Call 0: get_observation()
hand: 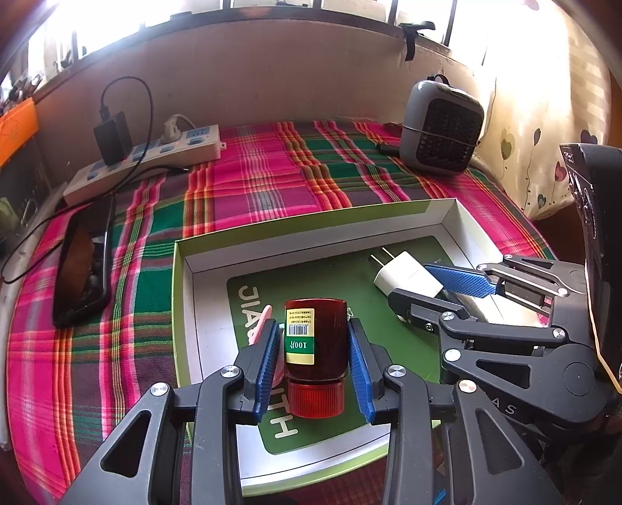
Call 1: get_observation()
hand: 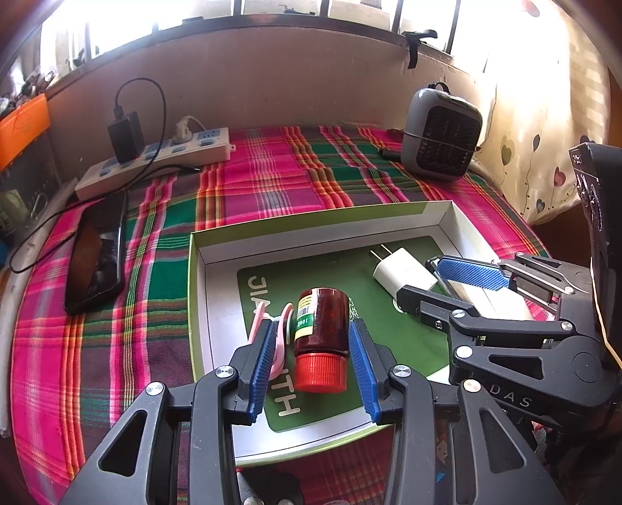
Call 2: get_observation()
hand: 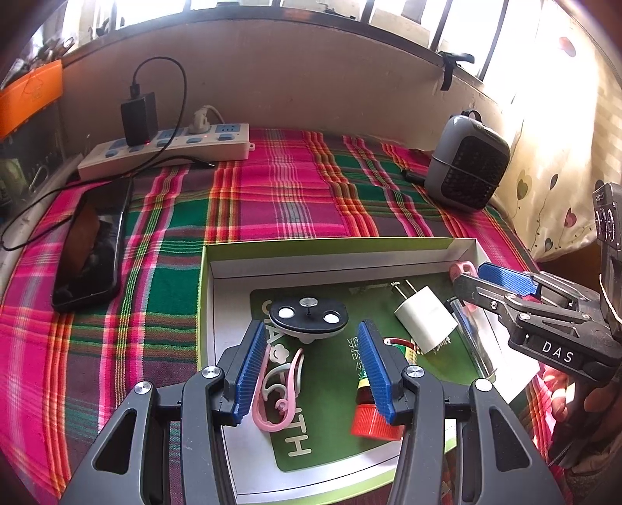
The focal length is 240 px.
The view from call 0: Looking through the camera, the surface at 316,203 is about 23 cm away.
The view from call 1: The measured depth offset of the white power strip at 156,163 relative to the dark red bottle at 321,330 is 14 cm.
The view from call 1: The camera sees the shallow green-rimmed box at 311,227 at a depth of 18 cm.
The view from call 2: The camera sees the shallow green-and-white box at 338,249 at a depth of 17 cm.
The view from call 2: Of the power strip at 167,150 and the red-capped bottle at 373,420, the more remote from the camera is the power strip.
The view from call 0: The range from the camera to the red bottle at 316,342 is 10 cm.
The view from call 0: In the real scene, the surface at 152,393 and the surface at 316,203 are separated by 20 cm, point to point.
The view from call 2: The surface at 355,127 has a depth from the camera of 38 cm.
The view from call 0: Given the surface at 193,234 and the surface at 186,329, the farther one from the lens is the surface at 193,234.
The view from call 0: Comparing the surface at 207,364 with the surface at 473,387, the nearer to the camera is the surface at 473,387.
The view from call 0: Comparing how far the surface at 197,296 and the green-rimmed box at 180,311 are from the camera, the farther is the surface at 197,296.
